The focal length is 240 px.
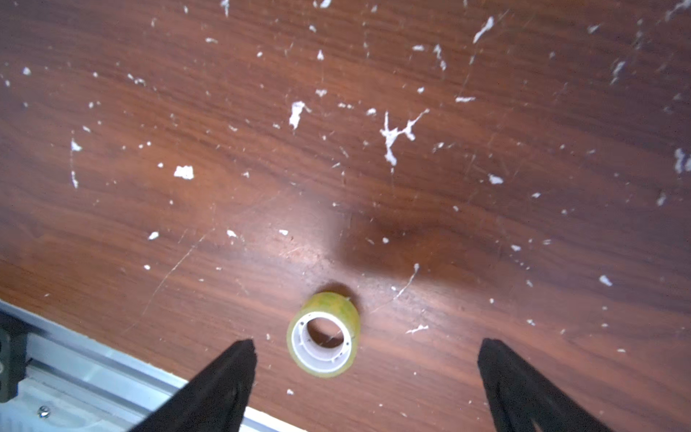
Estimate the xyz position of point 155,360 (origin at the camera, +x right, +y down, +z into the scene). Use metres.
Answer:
(-0.144, 0.102, 0.192)

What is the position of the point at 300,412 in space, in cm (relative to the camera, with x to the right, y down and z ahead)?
(-3.1, 13.0, 17.4)

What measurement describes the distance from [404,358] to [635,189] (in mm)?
156

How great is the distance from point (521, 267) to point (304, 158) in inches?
5.56

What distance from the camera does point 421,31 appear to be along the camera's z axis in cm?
13.2

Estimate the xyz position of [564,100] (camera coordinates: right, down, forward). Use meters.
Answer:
(0.116, -0.057, 0.124)

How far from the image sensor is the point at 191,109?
162 mm

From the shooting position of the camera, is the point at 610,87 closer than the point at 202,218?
Yes

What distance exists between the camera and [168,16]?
158mm

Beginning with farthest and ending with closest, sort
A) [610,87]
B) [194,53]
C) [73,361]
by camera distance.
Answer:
[73,361]
[194,53]
[610,87]

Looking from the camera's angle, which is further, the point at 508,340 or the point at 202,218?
the point at 202,218

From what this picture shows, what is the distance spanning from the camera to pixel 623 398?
0.135 m

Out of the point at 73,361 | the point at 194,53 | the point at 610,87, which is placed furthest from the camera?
the point at 73,361

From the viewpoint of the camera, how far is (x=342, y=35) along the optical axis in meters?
0.140

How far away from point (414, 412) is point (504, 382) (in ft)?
0.357

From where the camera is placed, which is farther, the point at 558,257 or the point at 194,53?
the point at 194,53

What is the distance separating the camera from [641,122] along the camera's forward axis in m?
0.118

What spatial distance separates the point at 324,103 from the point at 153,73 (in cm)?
11.6

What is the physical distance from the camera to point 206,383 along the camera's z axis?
0.229 feet

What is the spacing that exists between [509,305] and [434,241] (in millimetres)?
56

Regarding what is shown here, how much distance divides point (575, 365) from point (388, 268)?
0.398ft

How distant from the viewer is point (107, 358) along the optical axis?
0.202 metres

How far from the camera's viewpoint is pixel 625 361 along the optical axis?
132 mm
